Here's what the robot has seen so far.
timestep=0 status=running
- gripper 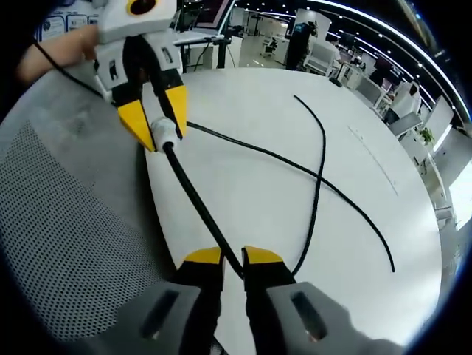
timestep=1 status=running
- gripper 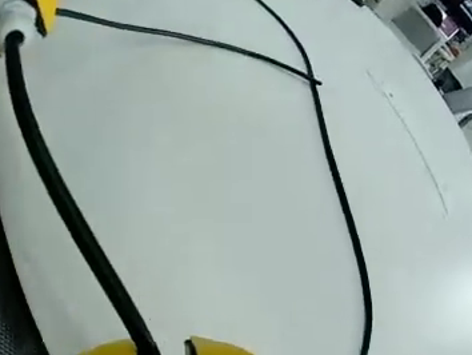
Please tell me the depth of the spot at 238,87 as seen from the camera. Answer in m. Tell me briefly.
Close to 0.28 m.
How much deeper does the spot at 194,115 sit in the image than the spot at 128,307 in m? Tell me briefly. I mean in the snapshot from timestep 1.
The spot at 194,115 is 0.15 m farther back.
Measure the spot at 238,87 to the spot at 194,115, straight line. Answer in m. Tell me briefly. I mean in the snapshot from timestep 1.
Just about 0.07 m.
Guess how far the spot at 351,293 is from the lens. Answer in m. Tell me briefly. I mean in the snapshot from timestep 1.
I'd say 0.23 m.
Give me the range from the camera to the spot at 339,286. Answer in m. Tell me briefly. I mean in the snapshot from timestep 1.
0.22 m.
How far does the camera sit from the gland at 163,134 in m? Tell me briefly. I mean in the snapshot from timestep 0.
Roughly 0.11 m.
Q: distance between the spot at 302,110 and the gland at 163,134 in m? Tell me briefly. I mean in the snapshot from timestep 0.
Roughly 0.41 m in a straight line.
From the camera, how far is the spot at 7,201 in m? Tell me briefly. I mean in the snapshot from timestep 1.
The camera is 0.14 m from the spot at 7,201.
